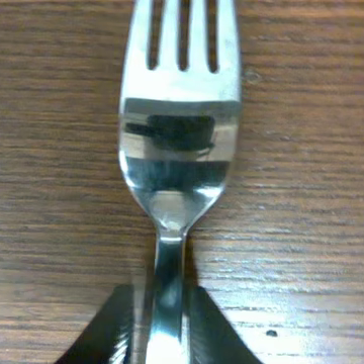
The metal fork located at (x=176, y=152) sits 3.1 inches from the camera.
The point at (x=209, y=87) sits 3.1 inches from the camera.
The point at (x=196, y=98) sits 3.1 inches from the camera.
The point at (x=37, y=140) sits 3.4 inches from the camera.
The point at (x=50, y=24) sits 3.2 inches from the camera.
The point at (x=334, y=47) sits 3.4 inches from the camera.
